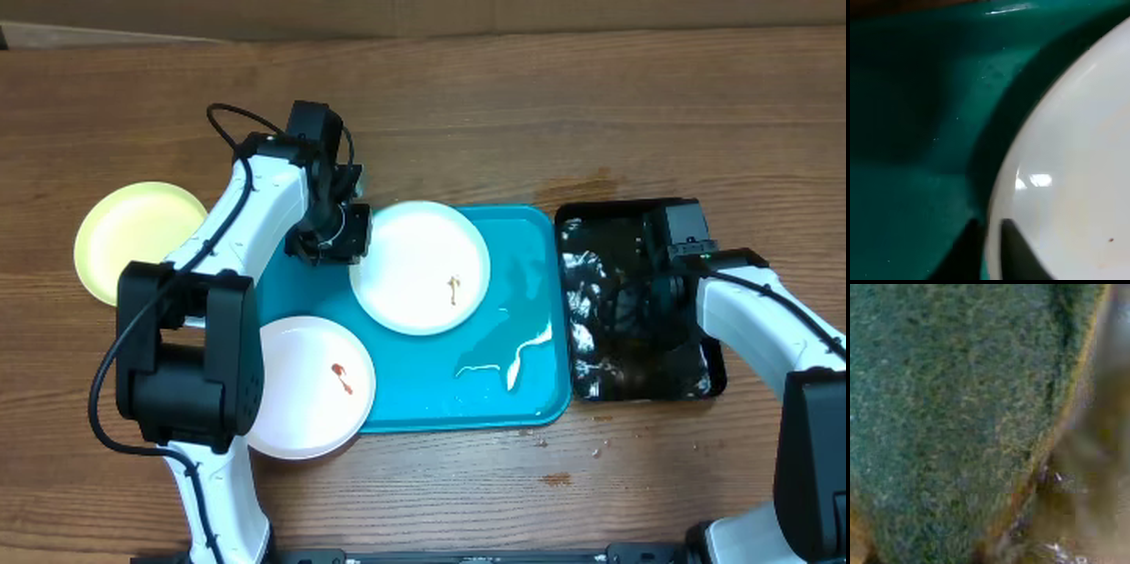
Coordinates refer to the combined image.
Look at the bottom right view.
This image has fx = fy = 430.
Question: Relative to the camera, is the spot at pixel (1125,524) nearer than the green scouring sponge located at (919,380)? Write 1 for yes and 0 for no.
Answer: 0

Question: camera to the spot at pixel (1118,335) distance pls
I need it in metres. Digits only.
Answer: 0.092

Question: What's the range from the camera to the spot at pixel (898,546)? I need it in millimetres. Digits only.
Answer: 87

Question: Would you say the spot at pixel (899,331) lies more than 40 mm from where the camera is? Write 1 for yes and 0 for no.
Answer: 1

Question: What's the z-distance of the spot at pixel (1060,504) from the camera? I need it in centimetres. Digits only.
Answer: 10.5

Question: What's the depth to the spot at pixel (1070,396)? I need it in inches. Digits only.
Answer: 3.7

